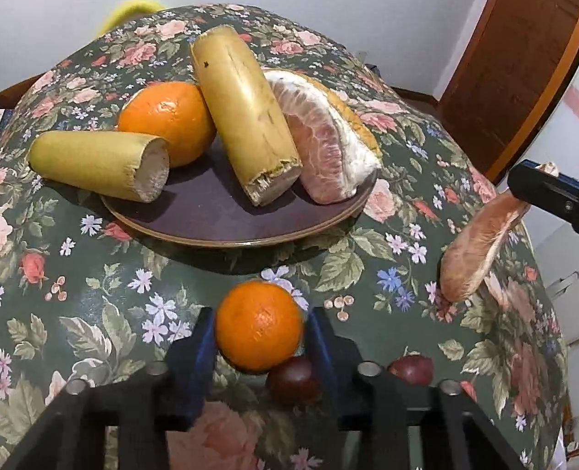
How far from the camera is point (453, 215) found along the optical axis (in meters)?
0.206

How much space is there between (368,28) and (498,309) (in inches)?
69.11

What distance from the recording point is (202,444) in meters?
0.086

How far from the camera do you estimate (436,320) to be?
0.461 ft

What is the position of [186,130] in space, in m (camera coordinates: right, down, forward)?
(-0.058, -0.060, 0.146)

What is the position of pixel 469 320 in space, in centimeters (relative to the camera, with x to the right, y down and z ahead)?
(11.2, 5.1, 14.3)

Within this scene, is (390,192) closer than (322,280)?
No

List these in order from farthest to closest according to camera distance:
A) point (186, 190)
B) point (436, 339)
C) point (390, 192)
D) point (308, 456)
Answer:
point (390, 192), point (186, 190), point (436, 339), point (308, 456)

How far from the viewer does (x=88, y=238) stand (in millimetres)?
124

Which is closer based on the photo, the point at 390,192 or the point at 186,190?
the point at 186,190

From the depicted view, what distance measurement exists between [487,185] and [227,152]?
12.12 inches

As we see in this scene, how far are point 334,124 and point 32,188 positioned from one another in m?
0.202

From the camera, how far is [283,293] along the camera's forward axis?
4.33 inches

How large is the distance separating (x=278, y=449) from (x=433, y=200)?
0.675 ft

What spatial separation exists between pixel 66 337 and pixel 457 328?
20.8cm

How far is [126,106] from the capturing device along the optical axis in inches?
5.41

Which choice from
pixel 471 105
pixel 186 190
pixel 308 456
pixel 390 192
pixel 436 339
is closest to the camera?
pixel 308 456

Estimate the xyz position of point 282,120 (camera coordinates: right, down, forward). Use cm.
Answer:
(-0.3, -5.9, 13.8)

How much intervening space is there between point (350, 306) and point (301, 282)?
0.093 ft

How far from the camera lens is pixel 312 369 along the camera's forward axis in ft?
0.322

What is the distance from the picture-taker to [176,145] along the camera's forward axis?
148 millimetres

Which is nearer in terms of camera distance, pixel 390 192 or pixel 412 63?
pixel 390 192

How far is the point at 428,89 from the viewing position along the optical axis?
188.0 centimetres
